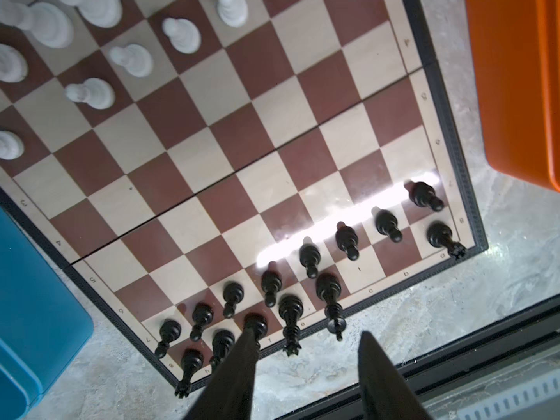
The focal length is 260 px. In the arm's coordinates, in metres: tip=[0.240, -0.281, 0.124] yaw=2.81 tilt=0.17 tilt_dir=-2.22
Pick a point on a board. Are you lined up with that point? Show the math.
Board: pixel (171, 193)
Going straight down, the gripper lands at: (295, 223)
Gap right in the image ≈ -0.082 m
Gap up in the image ≈ 0.024 m
Image right, in the arm's axes = (cos(yaw), sin(yaw)) = (cos(2.81), sin(2.81)) = (-0.946, 0.326)
Image up, in the arm's axes = (-sin(yaw), cos(yaw)) = (-0.326, -0.946)
Move = gap right × image right + gap up × image up = -0.082 × (-0.946, 0.326) + 0.024 × (-0.326, -0.946) = (0.070, -0.049) m
New position = tip + move = (0.240, -0.281) + (0.070, -0.049) = (0.310, -0.330) m
Length of the move = √(0.070² + (-0.049)²) = 0.085 m
Lined up (within 0.02 m)? 0.085 ≥ 0.02, so no
